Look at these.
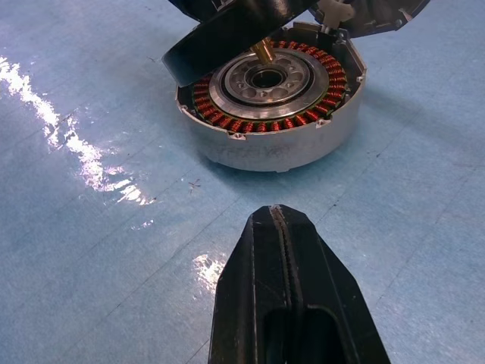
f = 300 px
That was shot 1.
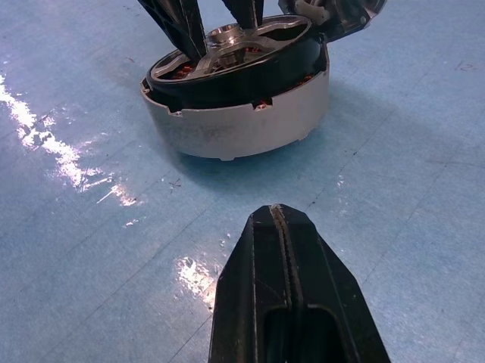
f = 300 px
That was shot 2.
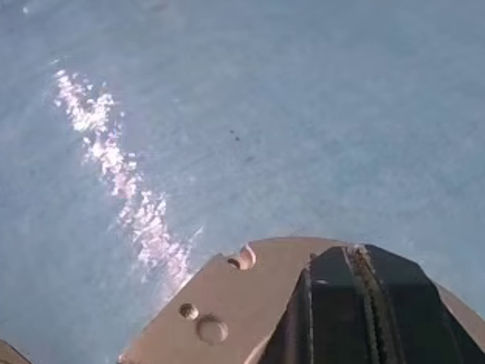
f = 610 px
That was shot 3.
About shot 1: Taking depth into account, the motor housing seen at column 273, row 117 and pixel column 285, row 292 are 94 mm apart.
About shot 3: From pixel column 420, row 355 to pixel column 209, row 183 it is 213 mm.
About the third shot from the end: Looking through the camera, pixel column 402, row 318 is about 115 mm away.
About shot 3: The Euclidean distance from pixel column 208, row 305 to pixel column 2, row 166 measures 254 mm.
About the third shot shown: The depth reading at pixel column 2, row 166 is 333 mm.
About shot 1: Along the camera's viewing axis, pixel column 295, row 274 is 65 mm out.
